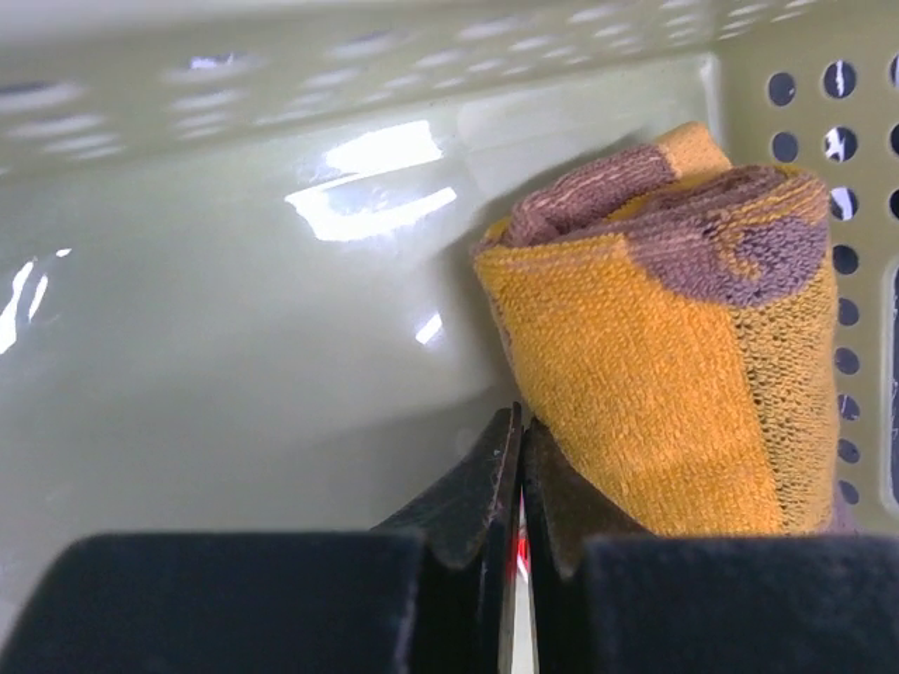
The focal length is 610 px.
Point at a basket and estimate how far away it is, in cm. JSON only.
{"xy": [235, 167], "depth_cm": 11.4}
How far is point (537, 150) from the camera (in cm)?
14.4
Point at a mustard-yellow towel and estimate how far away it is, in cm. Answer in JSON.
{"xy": [652, 266], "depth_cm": 11.0}
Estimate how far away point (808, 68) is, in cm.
14.5
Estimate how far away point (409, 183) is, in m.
0.131
